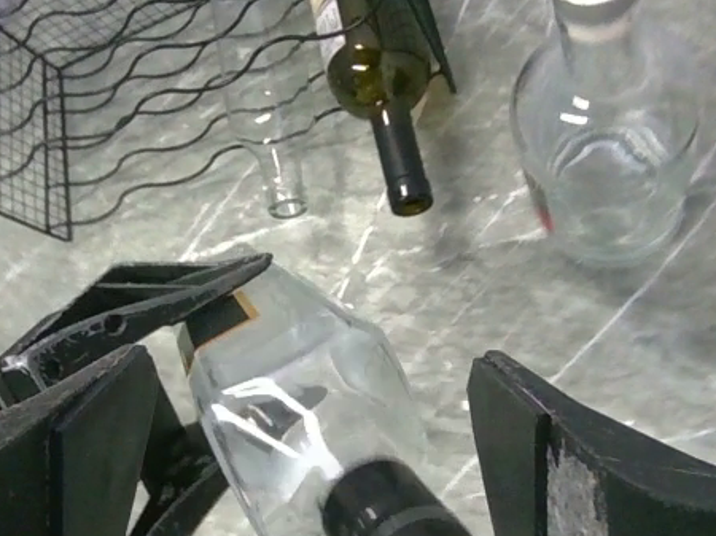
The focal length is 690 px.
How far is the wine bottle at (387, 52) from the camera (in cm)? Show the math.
Real span ~ 7.0 cm
Endpoints: (326, 65), (426, 44)
Apparent span = sqrt((426 - 326)**2 + (65 - 44)**2) = 102 px
Depth = focal length * real span / apparent span = 690 * 7.0 / 102 = 47.4 cm
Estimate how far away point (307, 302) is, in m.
0.282
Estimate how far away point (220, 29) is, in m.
0.630
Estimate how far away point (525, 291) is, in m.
0.462
